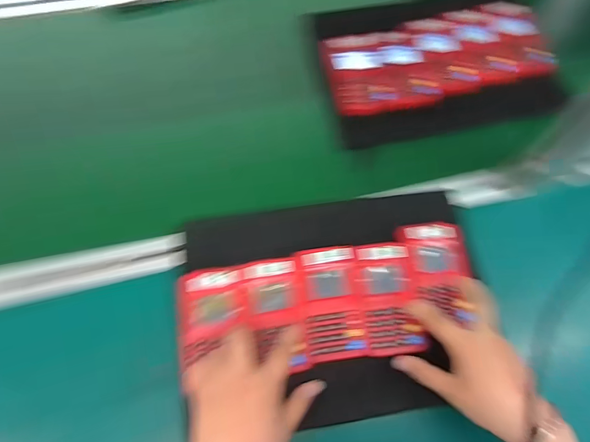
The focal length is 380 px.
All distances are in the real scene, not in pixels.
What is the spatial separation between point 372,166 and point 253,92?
0.29 metres

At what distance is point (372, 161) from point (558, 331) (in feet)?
2.11

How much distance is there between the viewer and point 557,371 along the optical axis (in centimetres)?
90.2

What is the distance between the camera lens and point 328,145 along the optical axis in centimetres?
83.9

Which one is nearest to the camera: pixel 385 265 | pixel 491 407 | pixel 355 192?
pixel 491 407

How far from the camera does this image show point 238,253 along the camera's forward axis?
481 millimetres

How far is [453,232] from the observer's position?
425mm

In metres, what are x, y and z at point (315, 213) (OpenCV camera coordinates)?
(0.028, -0.009, 0.493)

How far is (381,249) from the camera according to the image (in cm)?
42.1

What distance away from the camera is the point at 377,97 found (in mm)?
525

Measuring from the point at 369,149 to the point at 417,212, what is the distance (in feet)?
1.19

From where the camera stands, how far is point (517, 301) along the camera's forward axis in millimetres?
974

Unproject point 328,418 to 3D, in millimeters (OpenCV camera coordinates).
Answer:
(43, 246, 458)

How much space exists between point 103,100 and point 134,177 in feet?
0.46

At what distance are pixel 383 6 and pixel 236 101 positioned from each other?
33.5 centimetres

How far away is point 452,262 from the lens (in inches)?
16.48

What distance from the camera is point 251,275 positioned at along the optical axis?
1.362 feet

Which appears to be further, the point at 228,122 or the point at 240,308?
the point at 228,122

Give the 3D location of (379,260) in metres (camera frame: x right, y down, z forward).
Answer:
(0.094, 0.044, 0.416)

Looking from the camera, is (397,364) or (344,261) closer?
(397,364)

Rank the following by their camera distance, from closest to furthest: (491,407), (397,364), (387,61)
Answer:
(491,407), (397,364), (387,61)

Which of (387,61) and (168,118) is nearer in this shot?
(387,61)

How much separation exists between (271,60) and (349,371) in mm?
612
